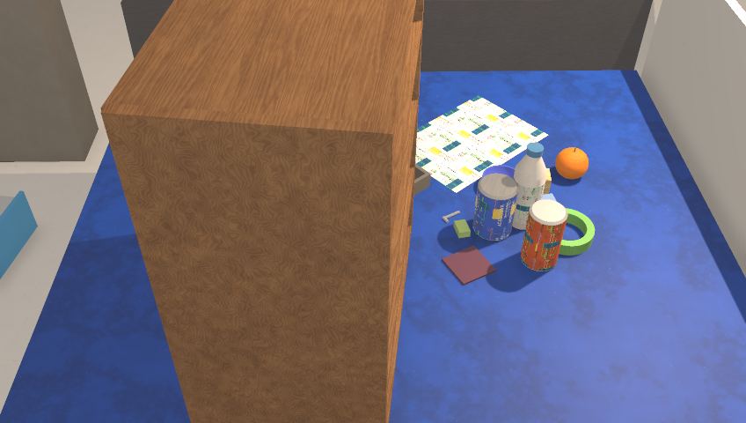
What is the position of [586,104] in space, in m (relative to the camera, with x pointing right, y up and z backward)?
(0.499, 0.250, -1.751)

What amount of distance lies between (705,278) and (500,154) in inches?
19.03

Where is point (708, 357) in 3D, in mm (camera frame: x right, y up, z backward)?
(545, -236, -1215)

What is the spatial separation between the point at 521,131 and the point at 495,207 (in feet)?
1.24

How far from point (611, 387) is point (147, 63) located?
2.766ft

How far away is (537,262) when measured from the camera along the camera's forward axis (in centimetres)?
133.5

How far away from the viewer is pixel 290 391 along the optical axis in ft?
3.21

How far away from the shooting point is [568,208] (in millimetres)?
1481

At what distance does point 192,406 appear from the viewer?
3.384 feet

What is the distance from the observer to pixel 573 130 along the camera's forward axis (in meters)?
1.67

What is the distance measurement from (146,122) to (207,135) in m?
0.06

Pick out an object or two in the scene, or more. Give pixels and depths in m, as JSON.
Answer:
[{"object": "bottle", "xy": [529, 182], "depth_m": 1.358}, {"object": "can", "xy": [495, 206], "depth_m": 1.351}]

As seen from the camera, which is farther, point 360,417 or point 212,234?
point 360,417

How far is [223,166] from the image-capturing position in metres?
0.73

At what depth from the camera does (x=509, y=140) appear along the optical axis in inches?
64.79

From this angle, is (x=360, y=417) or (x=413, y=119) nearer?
(x=360, y=417)

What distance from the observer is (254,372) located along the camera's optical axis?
0.96m

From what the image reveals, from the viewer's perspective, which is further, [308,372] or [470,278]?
[470,278]
